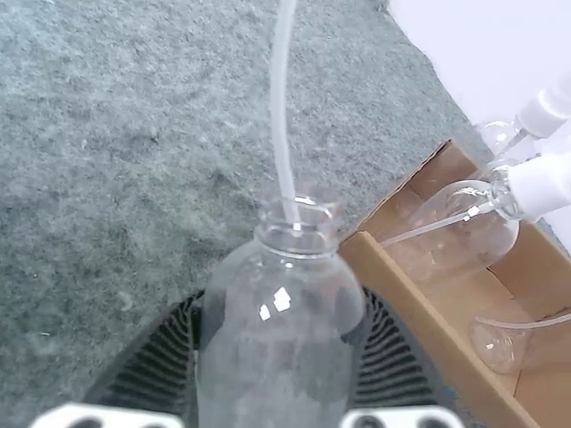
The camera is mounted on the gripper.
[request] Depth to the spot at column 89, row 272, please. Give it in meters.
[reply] 0.171 meters
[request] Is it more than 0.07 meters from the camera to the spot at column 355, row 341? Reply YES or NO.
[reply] YES
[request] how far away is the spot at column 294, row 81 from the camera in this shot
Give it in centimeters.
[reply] 30.2 centimeters
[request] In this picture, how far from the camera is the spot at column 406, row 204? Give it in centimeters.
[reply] 29.0 centimeters
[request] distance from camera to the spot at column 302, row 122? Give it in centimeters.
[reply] 28.5 centimeters
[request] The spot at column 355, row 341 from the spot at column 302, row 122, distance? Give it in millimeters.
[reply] 203 millimeters
